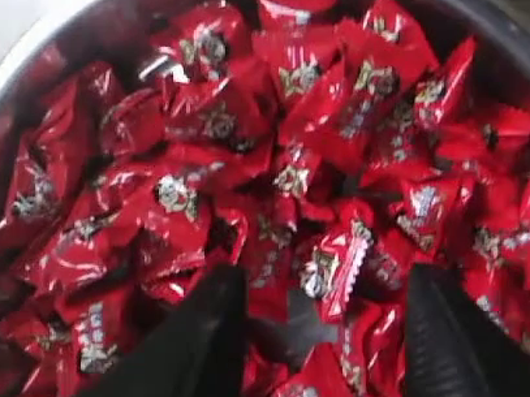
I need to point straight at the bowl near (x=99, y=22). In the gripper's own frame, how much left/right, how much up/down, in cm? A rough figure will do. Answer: Left 8 cm, then up 3 cm
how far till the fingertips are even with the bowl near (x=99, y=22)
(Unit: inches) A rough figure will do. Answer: 5 in
